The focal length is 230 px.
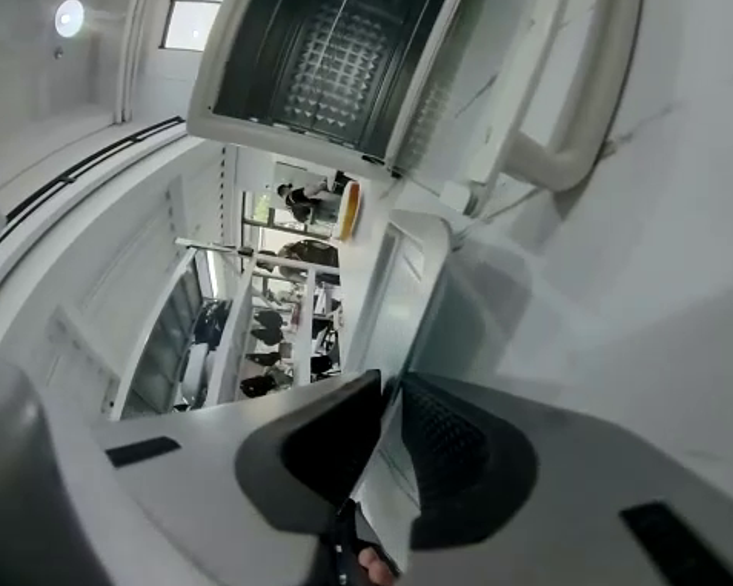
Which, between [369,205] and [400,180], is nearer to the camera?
[400,180]

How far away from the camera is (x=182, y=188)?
241.2 centimetres

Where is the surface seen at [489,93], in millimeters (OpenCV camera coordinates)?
(97, -162, 132)

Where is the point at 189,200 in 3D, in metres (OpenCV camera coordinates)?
(-2.729, -1.308, 2.983)

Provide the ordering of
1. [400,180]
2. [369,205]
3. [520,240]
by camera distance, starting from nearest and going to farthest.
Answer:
[520,240]
[400,180]
[369,205]

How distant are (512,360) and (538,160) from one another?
0.098m

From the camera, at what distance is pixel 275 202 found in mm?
4445

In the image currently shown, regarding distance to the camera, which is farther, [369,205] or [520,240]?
[369,205]

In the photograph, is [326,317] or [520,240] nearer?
[520,240]

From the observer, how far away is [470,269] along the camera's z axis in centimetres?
14.9

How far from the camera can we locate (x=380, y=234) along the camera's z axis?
34.6 centimetres

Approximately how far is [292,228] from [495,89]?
17.719ft

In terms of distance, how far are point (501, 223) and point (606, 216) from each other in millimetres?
63

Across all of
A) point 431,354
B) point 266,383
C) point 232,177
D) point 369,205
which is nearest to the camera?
point 431,354

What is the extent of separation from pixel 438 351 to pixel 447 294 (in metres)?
0.044

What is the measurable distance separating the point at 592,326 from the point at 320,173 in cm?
448.2

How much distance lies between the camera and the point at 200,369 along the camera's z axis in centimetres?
106.6

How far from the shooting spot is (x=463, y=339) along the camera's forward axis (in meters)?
0.147

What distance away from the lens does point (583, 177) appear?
7.3 centimetres

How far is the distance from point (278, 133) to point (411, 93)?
16.4cm

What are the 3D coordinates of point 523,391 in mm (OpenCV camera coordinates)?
(76, 52, 99)

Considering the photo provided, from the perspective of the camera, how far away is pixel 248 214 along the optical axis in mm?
4932

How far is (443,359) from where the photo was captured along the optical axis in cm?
16.4
